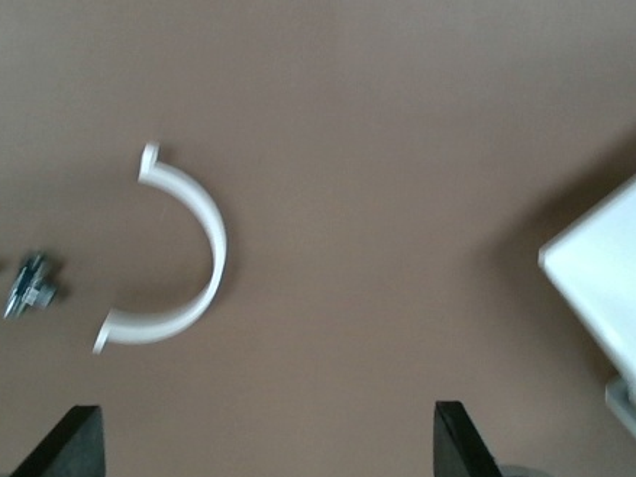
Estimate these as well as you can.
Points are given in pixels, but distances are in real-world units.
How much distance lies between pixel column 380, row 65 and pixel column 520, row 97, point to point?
Approximately 0.130 meters
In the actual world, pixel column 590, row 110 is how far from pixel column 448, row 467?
Approximately 0.457 meters
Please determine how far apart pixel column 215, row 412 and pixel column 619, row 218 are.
Approximately 0.417 meters
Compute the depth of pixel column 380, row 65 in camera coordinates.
Approximately 0.480 meters
